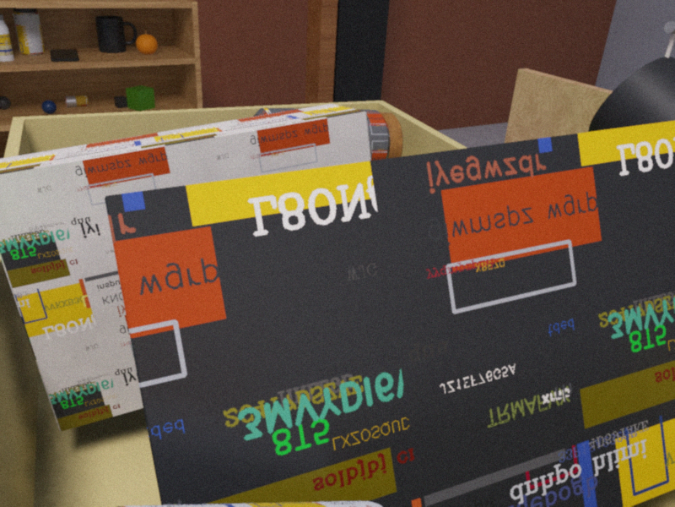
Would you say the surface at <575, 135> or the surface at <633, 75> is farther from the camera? The surface at <633, 75>
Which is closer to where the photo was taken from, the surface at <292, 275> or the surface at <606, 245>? The surface at <292, 275>
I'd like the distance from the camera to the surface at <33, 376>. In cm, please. 40.1cm
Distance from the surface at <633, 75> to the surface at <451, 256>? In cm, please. 25.3cm
